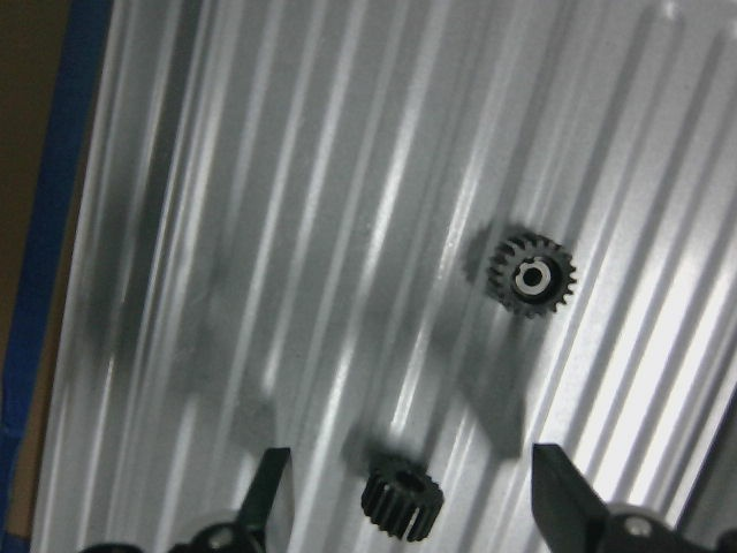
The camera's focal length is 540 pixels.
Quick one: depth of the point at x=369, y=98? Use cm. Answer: 14.1 centimeters
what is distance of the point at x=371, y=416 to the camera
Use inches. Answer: 6.3 inches
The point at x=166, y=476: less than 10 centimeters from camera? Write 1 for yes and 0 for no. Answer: 0
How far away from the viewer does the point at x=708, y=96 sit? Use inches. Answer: 5.5 inches
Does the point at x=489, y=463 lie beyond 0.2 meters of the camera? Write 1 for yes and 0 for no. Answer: 0
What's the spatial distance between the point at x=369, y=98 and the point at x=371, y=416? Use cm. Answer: 9.0 centimeters
